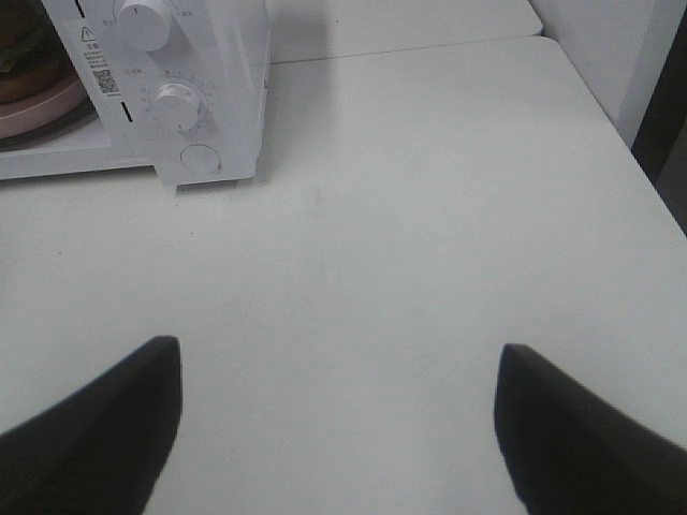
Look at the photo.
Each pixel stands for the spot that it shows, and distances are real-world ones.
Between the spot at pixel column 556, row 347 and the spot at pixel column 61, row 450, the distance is 3.5 in.
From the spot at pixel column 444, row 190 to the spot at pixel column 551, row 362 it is 16.3 in.
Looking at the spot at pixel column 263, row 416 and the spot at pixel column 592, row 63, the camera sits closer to the spot at pixel column 263, row 416.
